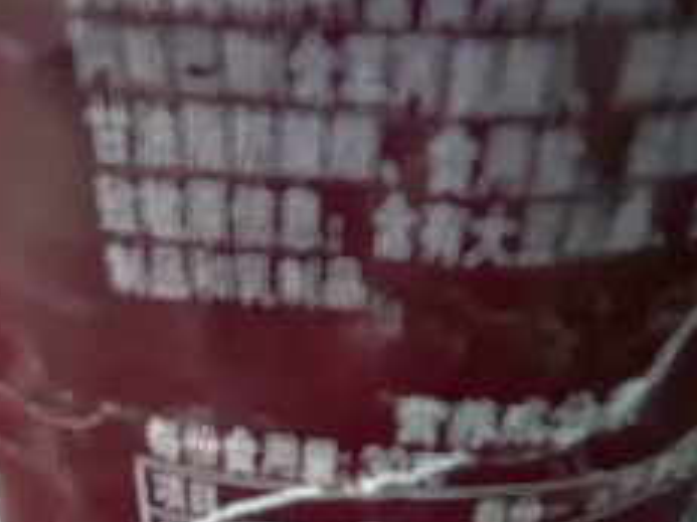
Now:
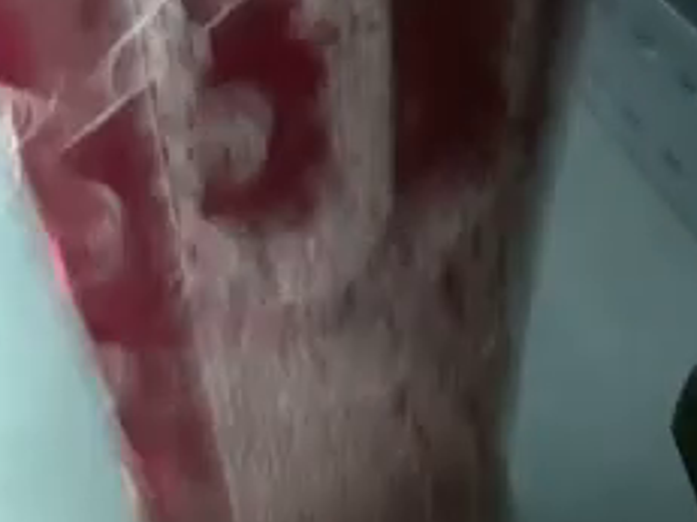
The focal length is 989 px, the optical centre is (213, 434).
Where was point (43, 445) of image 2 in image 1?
out of view
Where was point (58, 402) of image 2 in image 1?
out of view
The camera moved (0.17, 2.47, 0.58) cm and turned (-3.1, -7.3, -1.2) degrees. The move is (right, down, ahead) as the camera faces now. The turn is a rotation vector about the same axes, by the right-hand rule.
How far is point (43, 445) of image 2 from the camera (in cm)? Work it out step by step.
Same point in image 1: out of view, so can't triangulate
Estimated depth ≈ 26.3 cm
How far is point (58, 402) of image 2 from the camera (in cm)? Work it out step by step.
Same point in image 1: out of view, so can't triangulate
Estimated depth ≈ 27.1 cm
